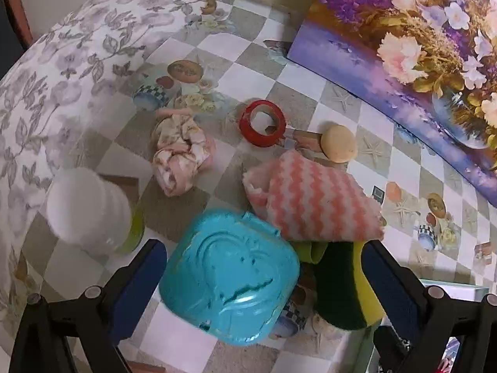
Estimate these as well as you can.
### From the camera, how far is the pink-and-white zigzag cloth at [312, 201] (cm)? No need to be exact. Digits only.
19

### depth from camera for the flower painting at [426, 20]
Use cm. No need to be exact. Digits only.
22

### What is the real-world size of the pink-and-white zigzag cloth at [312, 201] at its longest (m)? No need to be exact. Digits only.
0.11

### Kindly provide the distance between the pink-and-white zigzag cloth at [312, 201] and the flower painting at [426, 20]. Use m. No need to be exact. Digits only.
0.30

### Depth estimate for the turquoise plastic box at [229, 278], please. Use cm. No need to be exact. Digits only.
14

